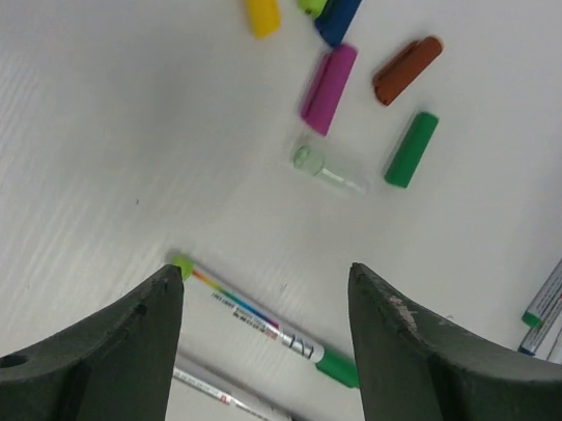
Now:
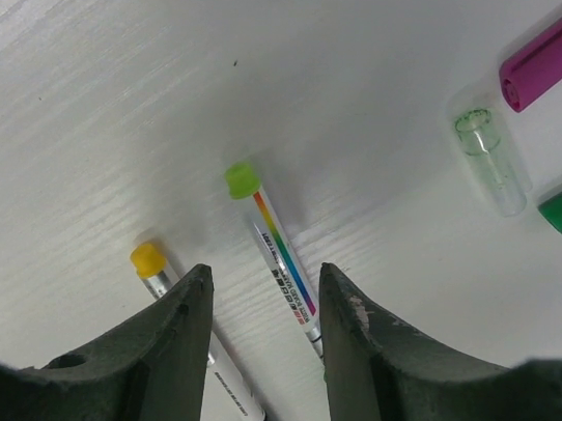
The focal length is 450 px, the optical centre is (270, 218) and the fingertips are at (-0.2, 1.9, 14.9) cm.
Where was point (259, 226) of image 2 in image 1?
[206, 291]
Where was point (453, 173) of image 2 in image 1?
[313, 189]
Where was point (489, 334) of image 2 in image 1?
[407, 274]
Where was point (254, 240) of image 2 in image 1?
[209, 300]
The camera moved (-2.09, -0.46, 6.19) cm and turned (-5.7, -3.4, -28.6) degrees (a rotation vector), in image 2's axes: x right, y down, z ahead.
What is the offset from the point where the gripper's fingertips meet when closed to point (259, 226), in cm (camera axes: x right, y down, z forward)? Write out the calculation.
In image 1: (206, 291)
Lens distortion: small
Corrected for the turn = (206, 291) rotated by (5.7, 3.4, 28.6) degrees = (217, 215)
Disparity in x = 217 - 259 = -42 px
Pixels from centre = 217 - 270 = -53 px
Depth = (focal length × move right - pixels from centre × move ahead) / disparity = (450 × (-2.09) - (-53) × 6.19) / (-42) = (-940.5 - (-328.07)) / (-42) = -612.43 / (-42) = 14.6 cm
Right of the camera = (x - centre x) × depth / focal length = (259 - 270) × 14.6 / 450 = -0.4 cm
Down from the camera = (y - centre y) × depth / focal length = (226 - 218) × 14.6 / 450 = 0.3 cm
From the fingertips = (right, down, depth) - fingertips = (-0.4, 0.3, 14.6) - (-0.2, 1.9, 14.9) = (-0.2, -1.6, -0.3) cm
Is that point where the fingertips would close? maybe
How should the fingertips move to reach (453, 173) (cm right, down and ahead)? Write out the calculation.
In image 1: (313, 189)
Lens distortion: small
Corrected for the turn = (313, 189) rotated by (5.7, 3.4, 28.6) degrees = (359, 176)
Disparity in x = 359 - 453 = -94 px
Pixels from centre = 359 - 270 = 89 px
Depth = (focal length × move right - pixels from centre × move ahead) / disparity = (450 × (-2.09) - 89 × 6.19) / (-94) = (-940.5 - 550.91) / (-94) = -1491.41 / (-94) = 15.9 cm
Right of the camera = (x - centre x) × depth / focal length = (453 - 270) × 15.9 / 450 = 6.5 cm
Down from the camera = (y - centre y) × depth / focal length = (173 - 218) × 15.9 / 450 = -1.6 cm
From the fingertips = (right, down, depth) - fingertips = (6.5, -1.6, 15.9) - (-0.2, 1.9, 14.9) = (6.7, -3.5, 1.0) cm
Is that point where the fingertips would close? no
